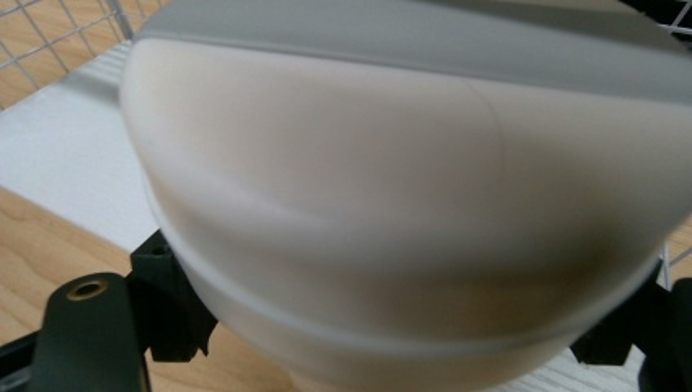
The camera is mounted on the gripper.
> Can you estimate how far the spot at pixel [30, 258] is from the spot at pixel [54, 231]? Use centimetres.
1.8 cm
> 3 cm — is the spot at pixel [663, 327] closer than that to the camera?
no
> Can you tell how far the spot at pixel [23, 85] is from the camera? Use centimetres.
28.9 cm
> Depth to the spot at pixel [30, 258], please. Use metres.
0.184 m
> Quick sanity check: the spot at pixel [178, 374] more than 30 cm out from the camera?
no
